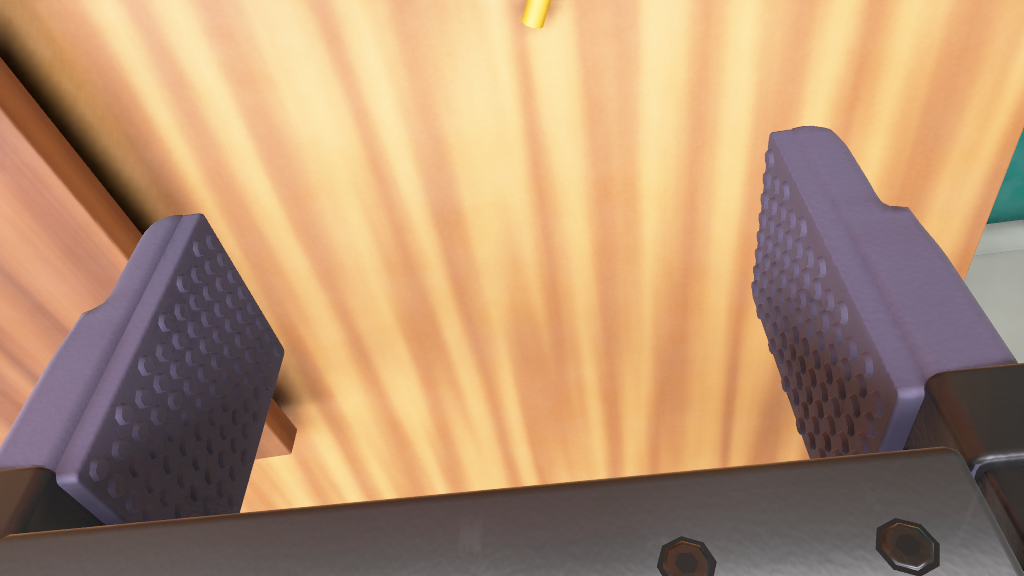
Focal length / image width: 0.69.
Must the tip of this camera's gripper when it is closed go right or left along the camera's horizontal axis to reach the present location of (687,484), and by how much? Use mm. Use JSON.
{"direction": "right", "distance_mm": 19}

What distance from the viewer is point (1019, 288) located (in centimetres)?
135.8

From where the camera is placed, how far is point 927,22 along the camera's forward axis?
0.380 metres

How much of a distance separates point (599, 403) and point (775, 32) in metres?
0.340

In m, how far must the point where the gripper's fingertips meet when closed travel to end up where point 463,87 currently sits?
0.295

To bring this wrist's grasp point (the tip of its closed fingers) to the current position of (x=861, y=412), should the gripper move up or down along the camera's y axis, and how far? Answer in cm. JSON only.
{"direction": "down", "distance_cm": 2.1}

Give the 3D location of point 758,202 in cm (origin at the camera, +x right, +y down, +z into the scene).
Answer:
(16.1, -5.6, 46.5)

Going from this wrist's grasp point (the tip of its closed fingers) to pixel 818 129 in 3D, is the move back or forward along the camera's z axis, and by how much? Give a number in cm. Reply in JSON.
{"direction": "back", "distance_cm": 2.1}

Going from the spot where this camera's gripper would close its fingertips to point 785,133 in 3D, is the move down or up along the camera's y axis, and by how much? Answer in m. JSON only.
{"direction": "up", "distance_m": 0.018}

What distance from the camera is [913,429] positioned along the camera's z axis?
0.080m

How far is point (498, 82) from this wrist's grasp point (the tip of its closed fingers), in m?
0.293

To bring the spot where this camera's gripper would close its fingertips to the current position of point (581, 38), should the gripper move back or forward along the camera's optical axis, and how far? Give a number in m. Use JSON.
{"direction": "forward", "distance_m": 0.254}

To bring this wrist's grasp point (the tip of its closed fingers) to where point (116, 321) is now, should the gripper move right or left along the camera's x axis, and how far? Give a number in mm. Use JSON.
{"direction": "left", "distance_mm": 55}

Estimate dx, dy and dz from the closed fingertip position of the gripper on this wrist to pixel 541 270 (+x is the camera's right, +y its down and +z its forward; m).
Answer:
(0.024, -0.006, 0.375)

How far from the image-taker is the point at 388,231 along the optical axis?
18.87 inches

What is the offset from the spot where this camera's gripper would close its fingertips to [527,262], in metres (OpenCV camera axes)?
(0.014, -0.012, 0.369)

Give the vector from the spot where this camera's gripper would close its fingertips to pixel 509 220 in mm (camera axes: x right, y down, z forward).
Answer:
(2, -39, 342)

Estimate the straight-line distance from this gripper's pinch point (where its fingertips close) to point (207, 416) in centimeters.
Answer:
5.6

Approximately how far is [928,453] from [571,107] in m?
0.371

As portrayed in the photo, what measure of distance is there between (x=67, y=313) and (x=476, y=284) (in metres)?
0.268
